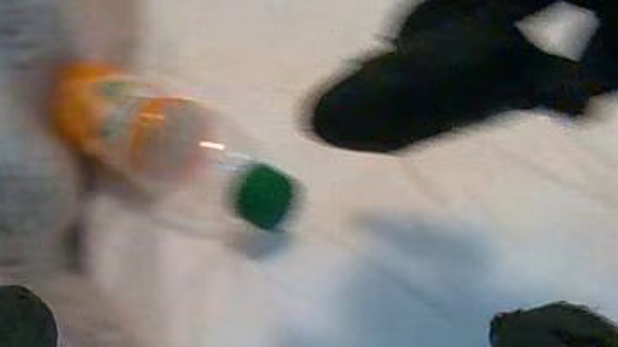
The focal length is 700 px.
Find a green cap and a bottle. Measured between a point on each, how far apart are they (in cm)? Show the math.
Green cap: at (264, 192), depth ≈ 32.5 cm
Bottle: at (161, 141), depth ≈ 36.3 cm
Offset in the image plane ≈ 5.9 cm
Depth offset = 36.3 - 32.5 = 3.8 cm
Distance = sqrt(offset in the image plane^2 + depth offset^2) = sqrt(5.9^2 + 3.8^2) = 7.0 cm
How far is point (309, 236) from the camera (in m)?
0.36
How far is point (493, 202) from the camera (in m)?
0.36
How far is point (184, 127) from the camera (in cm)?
36.1
